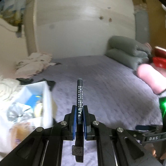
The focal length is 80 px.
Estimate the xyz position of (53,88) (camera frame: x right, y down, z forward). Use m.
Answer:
(-0.196, 0.035, 0.494)

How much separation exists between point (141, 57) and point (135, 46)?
16.5cm

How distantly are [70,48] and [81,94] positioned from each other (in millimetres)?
1177

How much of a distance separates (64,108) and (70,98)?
78mm

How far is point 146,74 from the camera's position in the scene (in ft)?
1.766

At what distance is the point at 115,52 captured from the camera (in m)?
1.006

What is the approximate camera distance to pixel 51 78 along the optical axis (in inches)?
24.00

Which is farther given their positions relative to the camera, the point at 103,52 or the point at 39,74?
the point at 103,52

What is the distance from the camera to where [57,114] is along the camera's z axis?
0.325 metres

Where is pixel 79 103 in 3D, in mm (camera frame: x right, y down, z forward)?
(-5, 31, 119)

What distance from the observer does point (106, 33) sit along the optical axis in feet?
3.568

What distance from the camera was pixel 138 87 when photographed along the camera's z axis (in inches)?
19.39

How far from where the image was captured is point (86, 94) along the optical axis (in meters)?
0.441

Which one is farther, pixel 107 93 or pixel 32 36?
pixel 32 36

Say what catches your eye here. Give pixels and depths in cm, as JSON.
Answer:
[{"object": "smooth black pen", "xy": [79, 102], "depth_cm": 12.0}, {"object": "purple fleece blanket", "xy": [103, 89], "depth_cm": 47.9}, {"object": "white paper bag", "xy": [45, 102], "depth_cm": 21.8}]

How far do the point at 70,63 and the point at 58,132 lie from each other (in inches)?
36.95

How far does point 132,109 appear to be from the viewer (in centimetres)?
33.4
